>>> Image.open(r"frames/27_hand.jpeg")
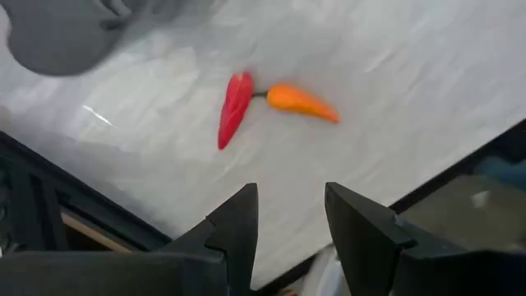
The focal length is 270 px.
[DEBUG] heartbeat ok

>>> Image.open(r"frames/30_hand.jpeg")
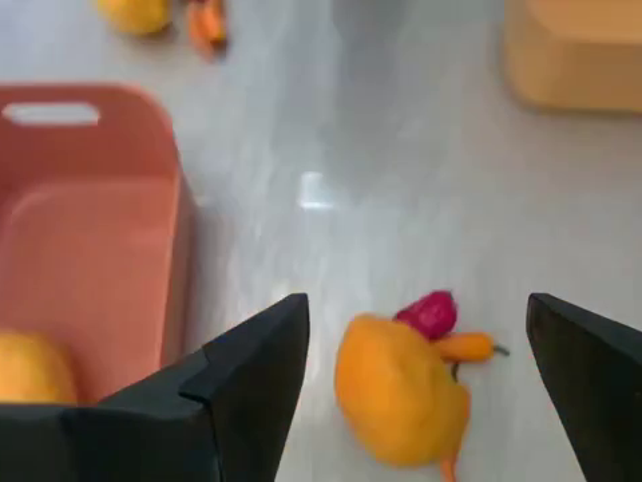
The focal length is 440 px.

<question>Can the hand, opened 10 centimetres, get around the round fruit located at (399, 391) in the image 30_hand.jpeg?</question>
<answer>Yes.</answer>
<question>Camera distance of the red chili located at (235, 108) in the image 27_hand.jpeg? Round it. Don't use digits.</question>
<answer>Seventeen centimetres.</answer>
